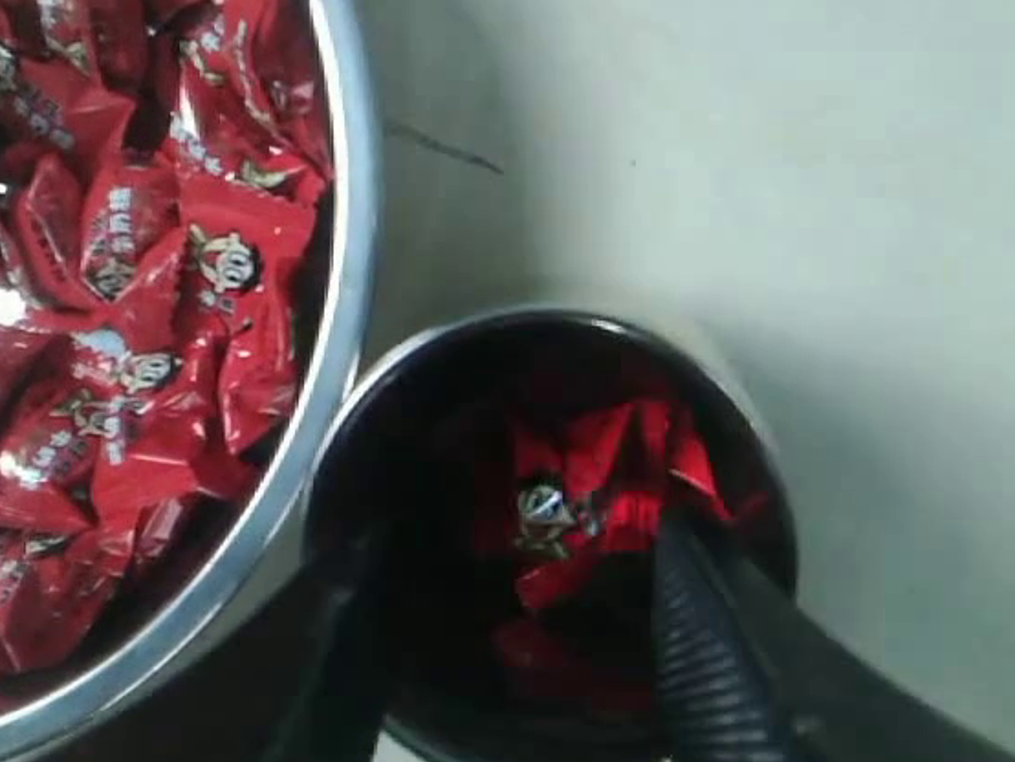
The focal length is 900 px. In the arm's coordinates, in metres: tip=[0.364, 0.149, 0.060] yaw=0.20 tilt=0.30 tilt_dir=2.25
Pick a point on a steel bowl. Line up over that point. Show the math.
Steel bowl: pixel (33, 711)
Where the gripper would land: (537, 543)
Offset right in the picture ≈ -0.096 m
Offset up in the picture ≈ -0.046 m
Picture right, in the arm's axes = (cos(yaw), sin(yaw)) = (cos(0.20), sin(0.20)) = (0.980, 0.199)
Picture up, in the arm's axes = (-sin(yaw), cos(yaw)) = (-0.199, 0.980)
Move = offset right * picture right + offset up * picture up = -0.096 * (0.980, 0.199) + (-0.046) * (-0.199, 0.980) = (-0.085, -0.064) m
Goal = tip + move = (0.364, 0.149) + (-0.085, -0.064) = (0.279, 0.085) m
Length of the move = sqrt((-0.085)^2 + (-0.064)^2) = 0.106 m
Lined up already (within 0.02 m)? 0.106 >= 0.02, so no
